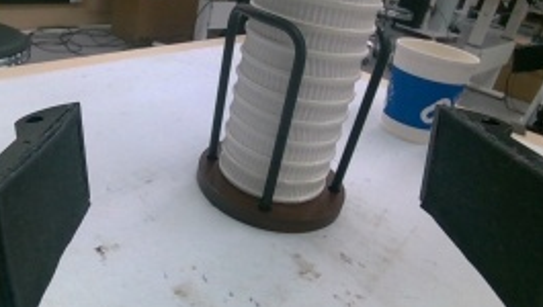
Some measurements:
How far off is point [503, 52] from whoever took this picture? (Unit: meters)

3.01m

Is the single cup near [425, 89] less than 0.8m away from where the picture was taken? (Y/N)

Y

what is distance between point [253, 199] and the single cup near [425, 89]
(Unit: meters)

0.24m

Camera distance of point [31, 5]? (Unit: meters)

2.34m

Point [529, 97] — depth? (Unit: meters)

3.24m

